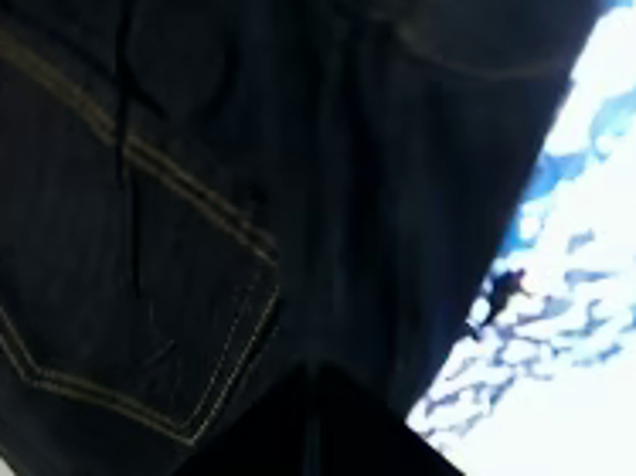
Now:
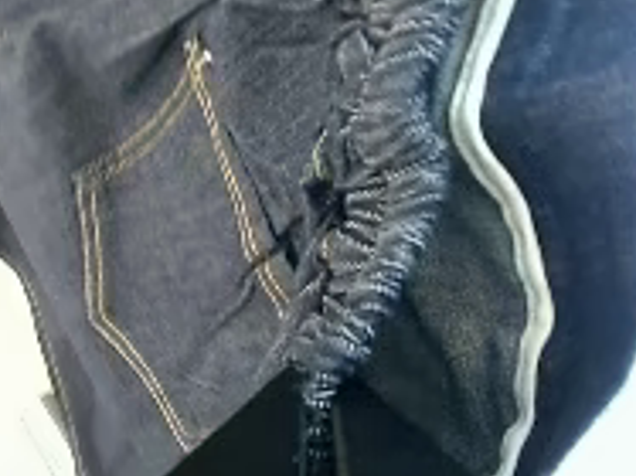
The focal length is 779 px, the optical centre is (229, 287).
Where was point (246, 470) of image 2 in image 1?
on the gripper
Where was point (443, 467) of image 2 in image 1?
on the gripper
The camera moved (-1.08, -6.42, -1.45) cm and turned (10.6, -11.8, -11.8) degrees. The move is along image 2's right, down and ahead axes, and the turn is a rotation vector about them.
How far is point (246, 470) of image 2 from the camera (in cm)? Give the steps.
Match in image 1: it moves with the camera, so can't triangulate
Depth by eye ≈ 11.2 cm
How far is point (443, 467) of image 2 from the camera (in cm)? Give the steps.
Match in image 1: it moves with the camera, so can't triangulate
Depth by eye ≈ 11.3 cm
